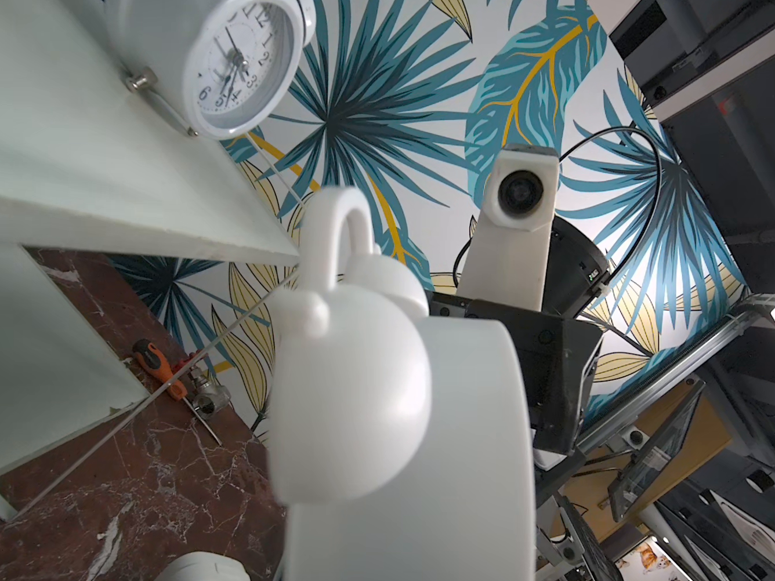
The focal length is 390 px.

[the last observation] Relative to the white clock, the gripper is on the right.
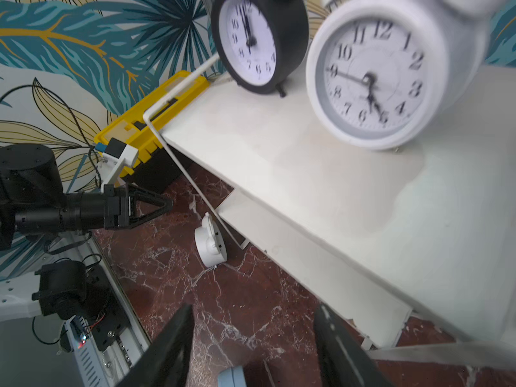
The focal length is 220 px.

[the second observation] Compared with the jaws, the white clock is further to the right in the image.
